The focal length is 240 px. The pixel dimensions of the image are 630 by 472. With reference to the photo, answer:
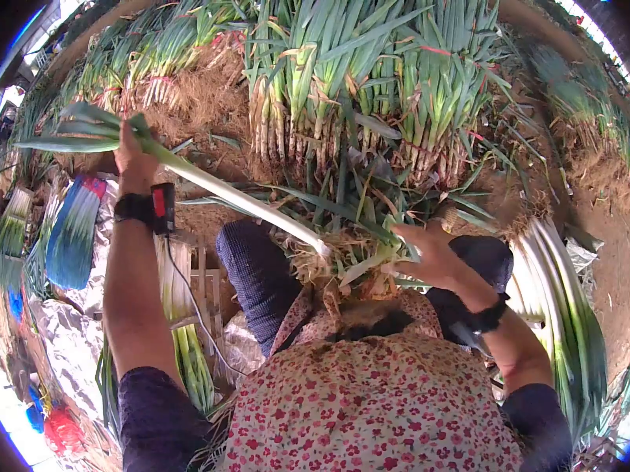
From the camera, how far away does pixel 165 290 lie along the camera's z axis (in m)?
0.574

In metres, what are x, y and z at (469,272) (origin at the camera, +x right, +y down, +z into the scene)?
(0.228, 0.053, 0.303)

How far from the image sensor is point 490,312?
27.7 centimetres

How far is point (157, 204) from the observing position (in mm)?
270

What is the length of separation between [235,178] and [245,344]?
67.0 centimetres

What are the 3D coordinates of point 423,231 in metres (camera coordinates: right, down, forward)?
(0.174, -0.007, 0.364)

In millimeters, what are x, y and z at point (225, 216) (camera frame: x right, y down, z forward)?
(-366, -82, 947)

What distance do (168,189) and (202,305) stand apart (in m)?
0.530

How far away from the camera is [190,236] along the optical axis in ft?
2.345

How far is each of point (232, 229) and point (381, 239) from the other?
1.485ft

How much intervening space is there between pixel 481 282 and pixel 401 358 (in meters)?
0.195

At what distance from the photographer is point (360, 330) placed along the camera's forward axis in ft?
0.989

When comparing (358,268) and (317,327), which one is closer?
(317,327)

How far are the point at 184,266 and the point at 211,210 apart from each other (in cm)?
31.6

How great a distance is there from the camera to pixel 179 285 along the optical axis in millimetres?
654

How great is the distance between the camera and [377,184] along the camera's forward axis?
0.823 metres

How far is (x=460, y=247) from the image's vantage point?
1.884ft

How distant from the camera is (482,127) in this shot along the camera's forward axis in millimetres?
938

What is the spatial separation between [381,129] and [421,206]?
327 millimetres
